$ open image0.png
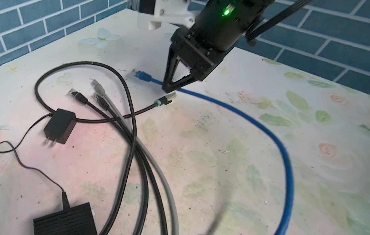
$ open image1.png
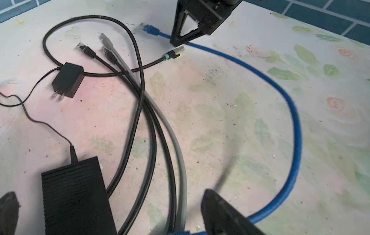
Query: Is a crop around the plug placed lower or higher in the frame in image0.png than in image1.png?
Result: lower
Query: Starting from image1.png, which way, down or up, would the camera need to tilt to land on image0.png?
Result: up
